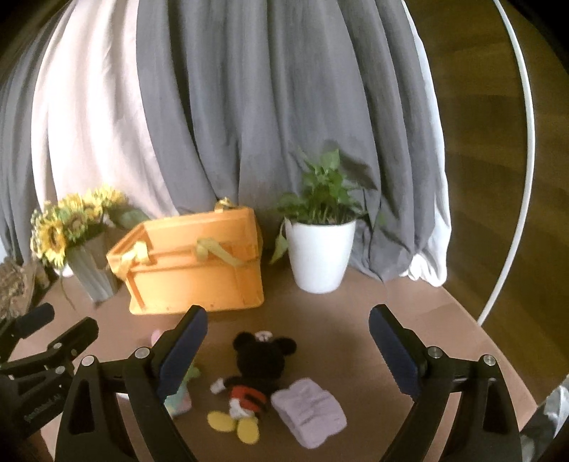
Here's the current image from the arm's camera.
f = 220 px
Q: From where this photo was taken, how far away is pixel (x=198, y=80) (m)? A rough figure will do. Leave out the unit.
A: 0.34
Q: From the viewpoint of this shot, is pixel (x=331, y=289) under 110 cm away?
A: yes
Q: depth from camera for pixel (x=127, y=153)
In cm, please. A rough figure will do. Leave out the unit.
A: 39
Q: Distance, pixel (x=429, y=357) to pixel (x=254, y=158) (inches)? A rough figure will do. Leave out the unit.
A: 17
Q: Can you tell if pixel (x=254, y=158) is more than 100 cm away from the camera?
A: no
